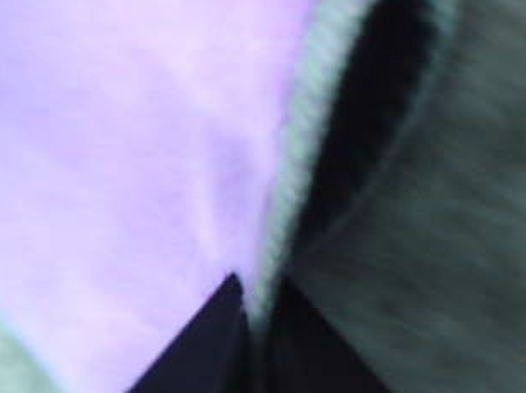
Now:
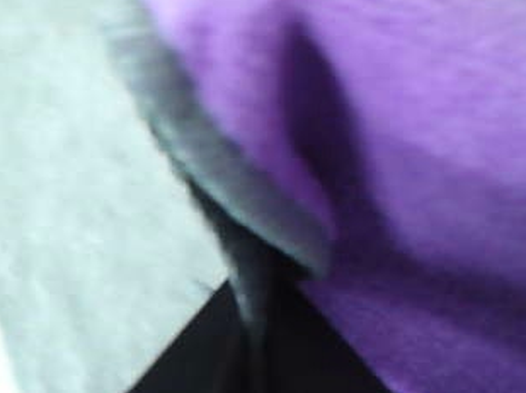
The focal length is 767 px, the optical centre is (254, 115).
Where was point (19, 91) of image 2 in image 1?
out of view
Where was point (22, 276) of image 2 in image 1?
out of view
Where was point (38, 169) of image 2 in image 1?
out of view
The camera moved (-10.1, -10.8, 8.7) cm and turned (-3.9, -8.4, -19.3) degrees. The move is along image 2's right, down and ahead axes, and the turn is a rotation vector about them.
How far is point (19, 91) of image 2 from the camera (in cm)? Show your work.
In image 1: out of view, so can't triangulate
Depth by eye ≈ 36.4 cm
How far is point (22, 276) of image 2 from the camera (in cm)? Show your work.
In image 1: out of view, so can't triangulate
Depth by eye ≈ 32.9 cm
